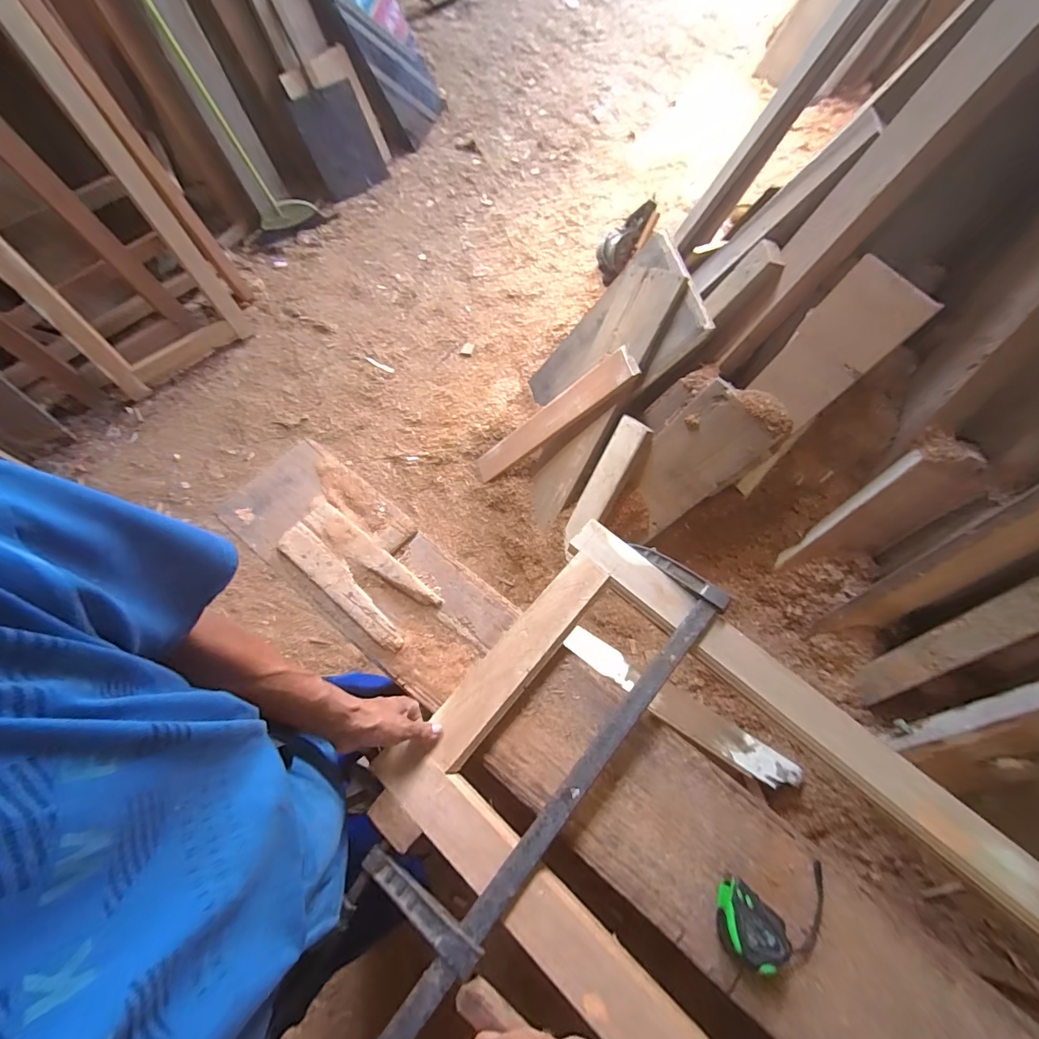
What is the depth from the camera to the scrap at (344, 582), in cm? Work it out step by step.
Edge pixels: (285, 532), (403, 645)
True span parallel to the image plane ≈ 25.3 cm
Apparent span = √((403 − 285)² + (645 − 532)²) = 163 px
Focal length ≈ 450 px
Depth = focal length × true span ÷ apparent span = 450 × 25.3 ÷ 163 = 69.8 cm
